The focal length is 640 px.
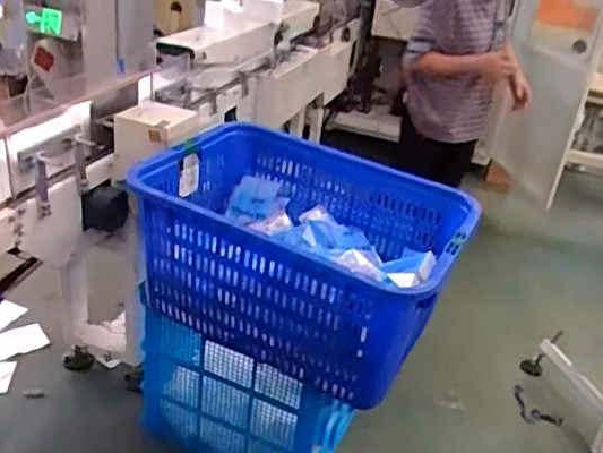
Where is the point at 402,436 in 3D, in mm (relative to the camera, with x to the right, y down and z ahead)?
(320, 666, 2034)

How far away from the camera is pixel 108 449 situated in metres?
1.874

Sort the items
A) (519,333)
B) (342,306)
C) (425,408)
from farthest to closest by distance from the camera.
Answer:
(519,333) > (425,408) > (342,306)

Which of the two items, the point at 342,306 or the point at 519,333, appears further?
the point at 519,333

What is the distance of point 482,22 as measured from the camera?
2225 millimetres

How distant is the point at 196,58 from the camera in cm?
198.7

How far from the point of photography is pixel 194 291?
1.470 metres

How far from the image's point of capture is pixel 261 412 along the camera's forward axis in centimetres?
169.7

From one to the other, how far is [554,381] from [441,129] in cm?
97.6

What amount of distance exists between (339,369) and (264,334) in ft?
0.602

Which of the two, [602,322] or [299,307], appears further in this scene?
[602,322]

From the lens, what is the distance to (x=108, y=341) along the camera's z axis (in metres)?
2.050

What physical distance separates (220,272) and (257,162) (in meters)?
0.434

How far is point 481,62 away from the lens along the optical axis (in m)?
2.046

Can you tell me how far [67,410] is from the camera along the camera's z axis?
6.380ft

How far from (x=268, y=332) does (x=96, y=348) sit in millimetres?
850

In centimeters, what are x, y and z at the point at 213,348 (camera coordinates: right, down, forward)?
(-22.6, 31.2, 164.2)

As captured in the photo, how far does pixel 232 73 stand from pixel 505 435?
1503 mm

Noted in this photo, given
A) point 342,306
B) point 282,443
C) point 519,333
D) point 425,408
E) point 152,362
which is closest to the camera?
point 342,306

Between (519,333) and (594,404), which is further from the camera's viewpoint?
(519,333)

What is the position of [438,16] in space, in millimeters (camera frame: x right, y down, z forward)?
(456, -698, 2133)

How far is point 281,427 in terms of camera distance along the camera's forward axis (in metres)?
1.679

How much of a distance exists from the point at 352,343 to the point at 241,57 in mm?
1355
